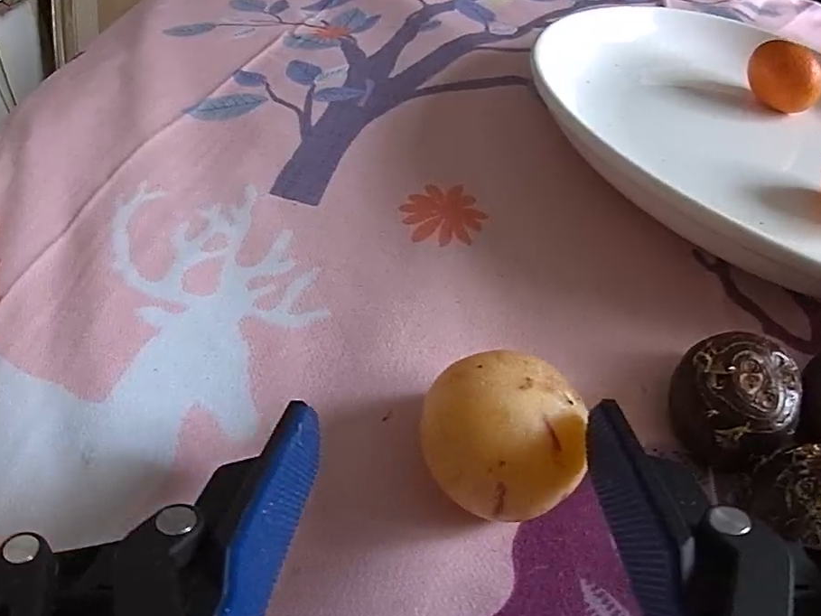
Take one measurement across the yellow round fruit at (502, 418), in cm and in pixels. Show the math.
Real span ≈ 4.0 cm
Edge pixels: (501, 521), (504, 349)
Apparent span = sqrt((504 - 501)^2 + (521 - 349)^2) = 172 px
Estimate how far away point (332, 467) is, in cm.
13.9
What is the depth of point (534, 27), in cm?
35.3
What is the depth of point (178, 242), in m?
0.193
